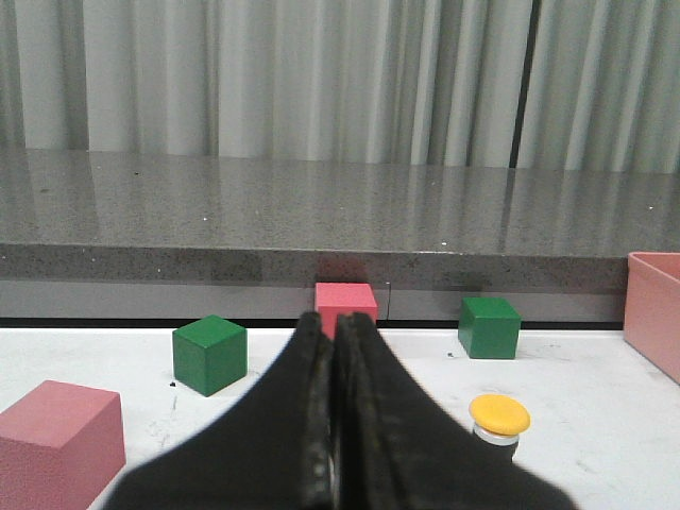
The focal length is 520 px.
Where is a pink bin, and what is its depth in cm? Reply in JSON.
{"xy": [652, 298], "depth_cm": 54.6}
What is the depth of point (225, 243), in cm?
57.4
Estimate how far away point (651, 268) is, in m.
0.55
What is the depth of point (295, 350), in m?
0.10
